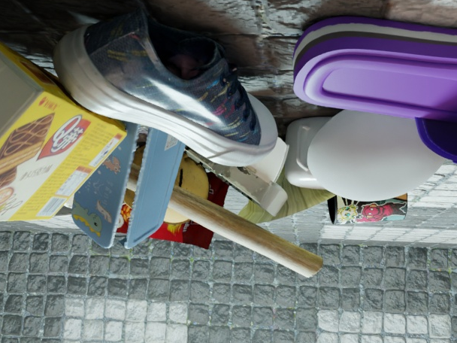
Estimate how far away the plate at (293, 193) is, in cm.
89.0
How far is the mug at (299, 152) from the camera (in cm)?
76.7
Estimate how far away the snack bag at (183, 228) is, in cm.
111.2
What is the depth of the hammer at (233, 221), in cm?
79.4
